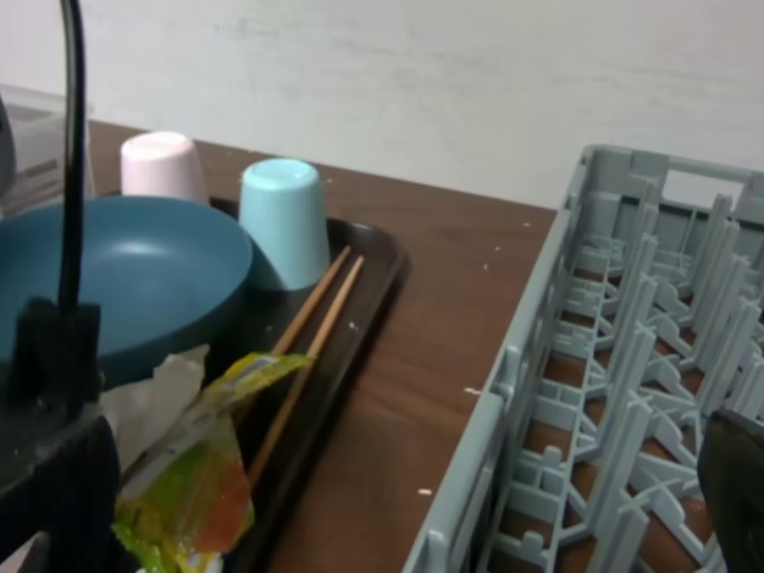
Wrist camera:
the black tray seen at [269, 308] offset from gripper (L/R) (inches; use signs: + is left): +4.1
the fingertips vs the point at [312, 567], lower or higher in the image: higher
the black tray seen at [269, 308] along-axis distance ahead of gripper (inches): 11.3
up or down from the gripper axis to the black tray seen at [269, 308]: down
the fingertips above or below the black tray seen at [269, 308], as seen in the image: below
